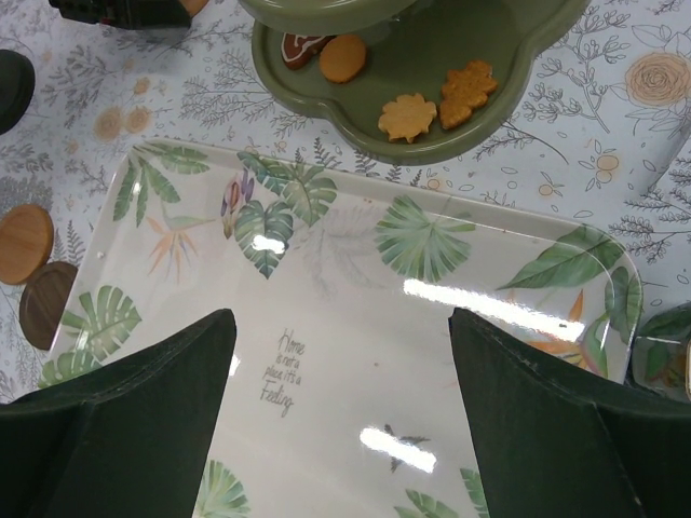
I want to know how far the leaf-print tray at (162, 205) is from the camera. -> approx. 39.9 cm
Let me know the depth of the surface at (534, 452). -> approx. 8.4 cm
Say the depth of the surface at (2, 331). -> approx. 44.9 cm
From the camera, how far is the surface at (473, 416)? -> approx. 12.4 cm
Which one is more distant from the lens: the surface at (536, 218) or the surface at (67, 146)? -> the surface at (67, 146)
